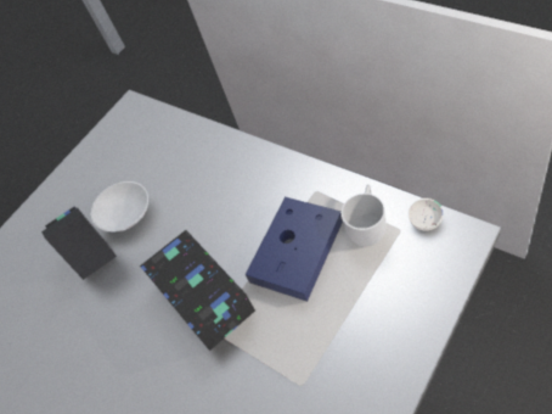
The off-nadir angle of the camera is 36°.
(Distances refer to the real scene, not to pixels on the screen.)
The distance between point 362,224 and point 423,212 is 0.122 m.
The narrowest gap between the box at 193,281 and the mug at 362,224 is 0.222 m.
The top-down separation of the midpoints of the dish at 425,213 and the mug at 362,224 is 0.118 m.
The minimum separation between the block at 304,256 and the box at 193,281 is 0.026 m.
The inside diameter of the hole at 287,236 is 0.032 m.
